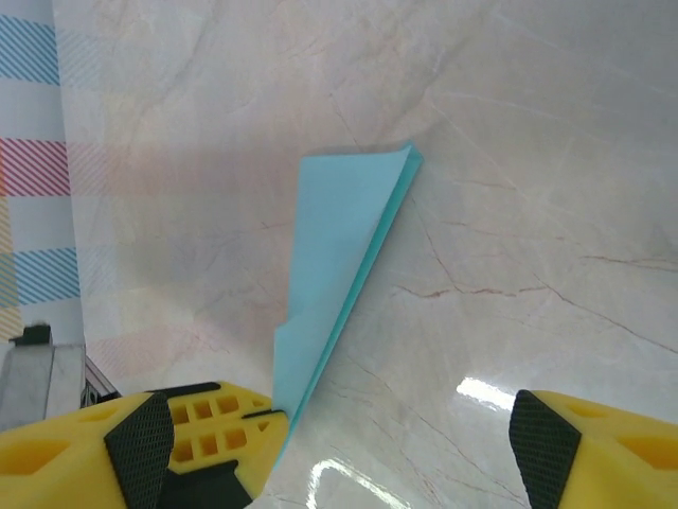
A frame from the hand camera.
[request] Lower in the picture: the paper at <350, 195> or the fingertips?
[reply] the fingertips
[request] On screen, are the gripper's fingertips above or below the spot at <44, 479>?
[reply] above
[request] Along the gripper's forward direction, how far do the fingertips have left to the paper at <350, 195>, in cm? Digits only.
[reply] 13.2
